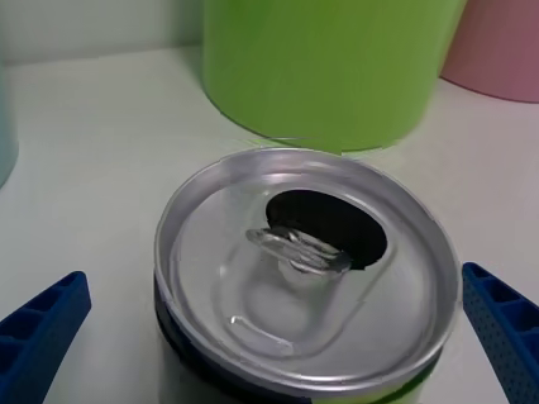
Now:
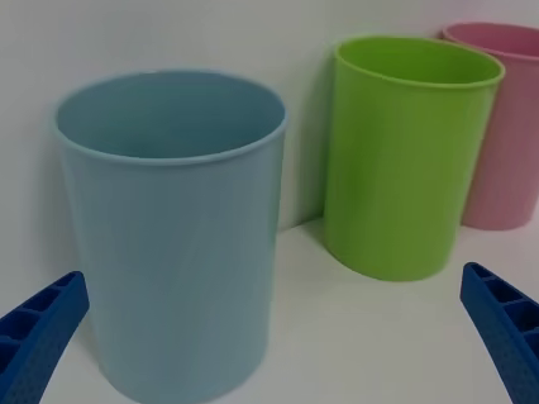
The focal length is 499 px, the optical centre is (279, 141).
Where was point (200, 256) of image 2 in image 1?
out of view
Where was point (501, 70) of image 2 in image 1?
out of view
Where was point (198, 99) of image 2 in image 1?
out of view
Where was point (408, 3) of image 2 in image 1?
out of view
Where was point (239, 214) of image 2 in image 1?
out of view
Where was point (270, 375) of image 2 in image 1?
out of view
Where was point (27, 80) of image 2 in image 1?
out of view
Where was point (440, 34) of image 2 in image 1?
out of view
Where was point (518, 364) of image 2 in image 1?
on the gripper
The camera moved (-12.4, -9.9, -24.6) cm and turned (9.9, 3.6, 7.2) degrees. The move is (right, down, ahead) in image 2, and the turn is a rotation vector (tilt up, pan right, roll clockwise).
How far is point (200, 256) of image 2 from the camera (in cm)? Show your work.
In image 1: out of view, so can't triangulate
Depth by eye ≈ 32.5 cm
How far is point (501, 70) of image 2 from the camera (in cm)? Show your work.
In image 1: out of view, so can't triangulate
Depth by eye ≈ 46.6 cm
